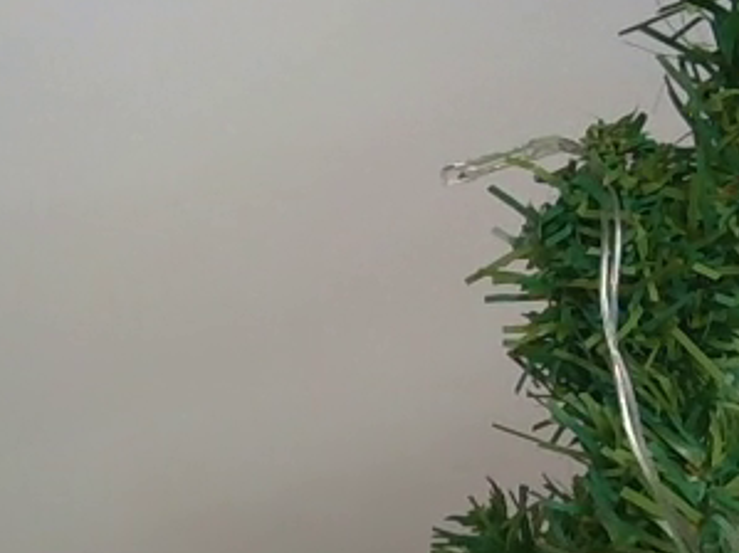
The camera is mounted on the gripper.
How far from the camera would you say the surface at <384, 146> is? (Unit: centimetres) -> About 59.7 centimetres from the camera.
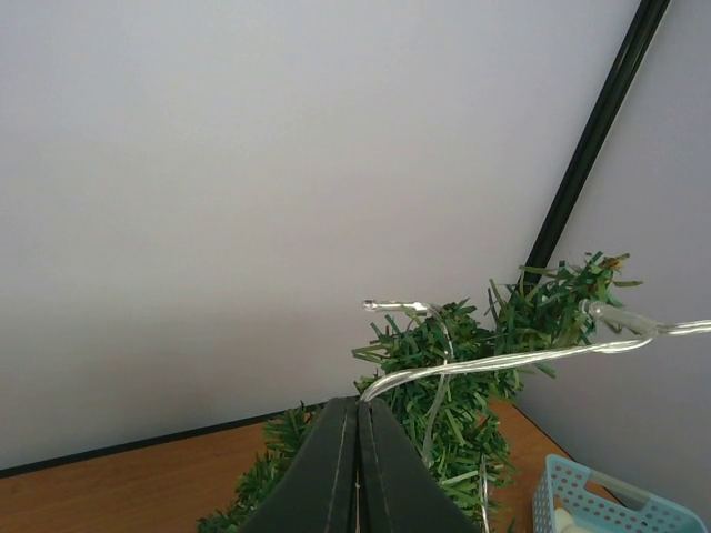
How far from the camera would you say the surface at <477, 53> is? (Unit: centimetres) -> About 59.1 centimetres from the camera.
